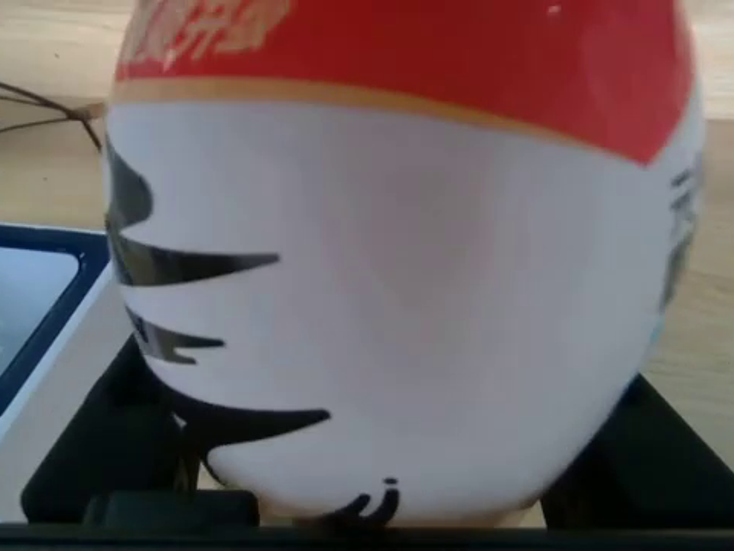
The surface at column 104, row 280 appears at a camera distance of 18.0 centimeters.
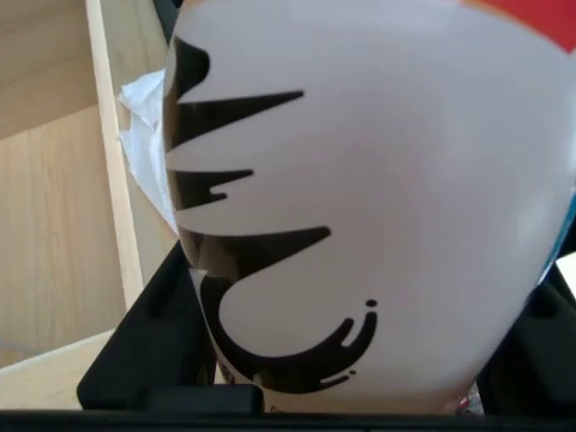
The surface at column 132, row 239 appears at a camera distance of 38.0 centimeters.
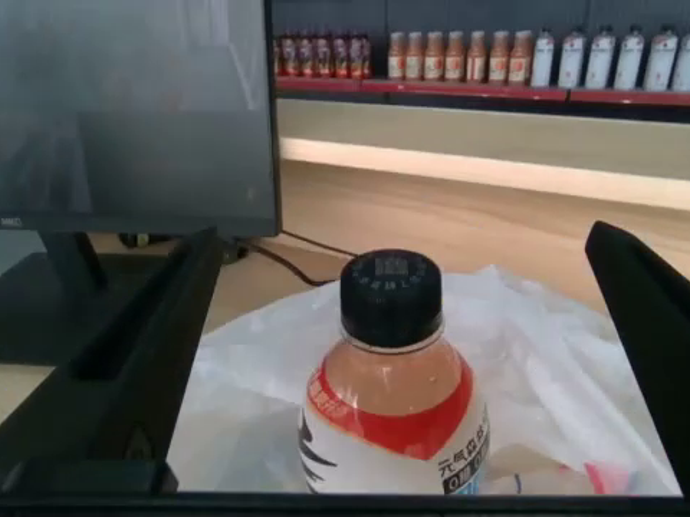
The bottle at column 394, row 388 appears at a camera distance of 13.5 centimeters.
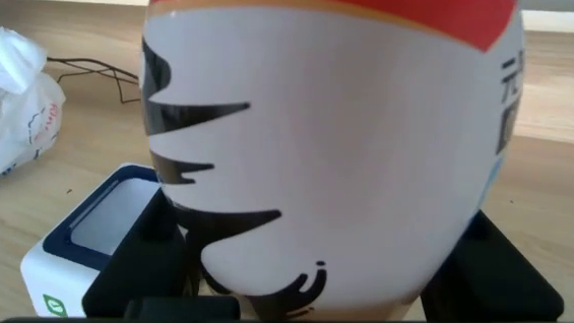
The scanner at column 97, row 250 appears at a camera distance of 21.0 centimeters.
